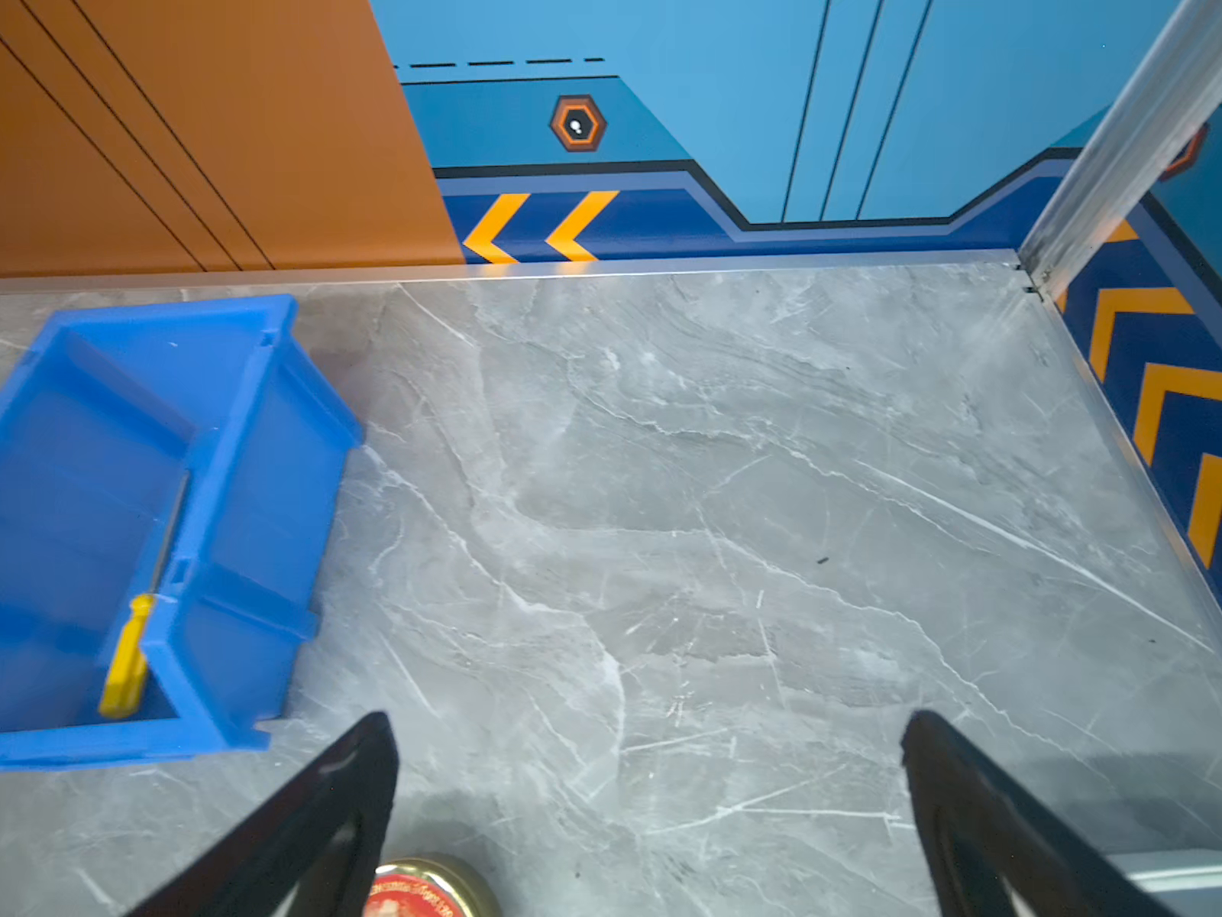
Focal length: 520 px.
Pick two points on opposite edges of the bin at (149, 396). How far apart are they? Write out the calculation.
Physical size ≈ 25.0 cm
Edge pixels: (147, 306), (147, 760)
Size in pixels = 760 - 306 = 454 px
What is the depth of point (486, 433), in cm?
41.2
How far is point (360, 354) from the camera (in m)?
0.46
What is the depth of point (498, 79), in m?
0.40
